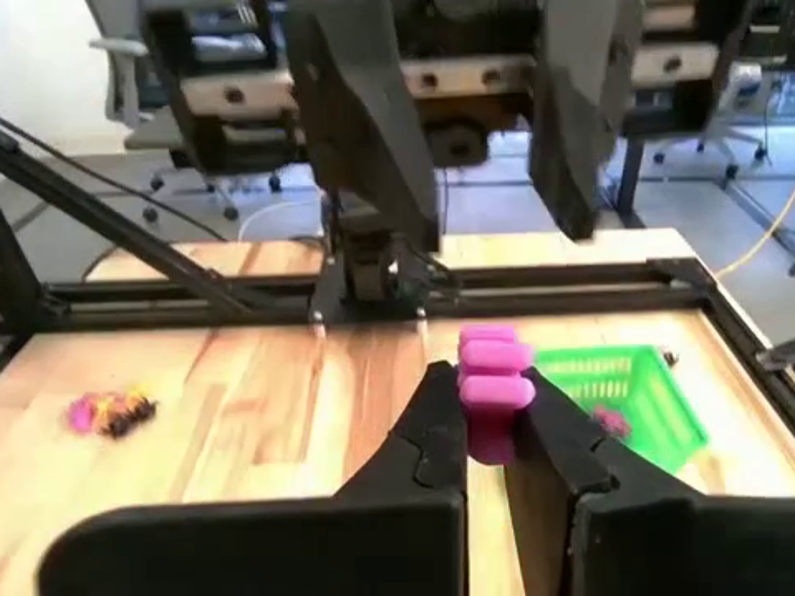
The estimated distance from the green basket at column 626, row 394 to the small purple trinket at column 492, row 389 is 42 cm.
In reality, the green basket is 7 cm wide.
Seen from the camera, of the green basket and the small purple trinket the further one is the green basket.
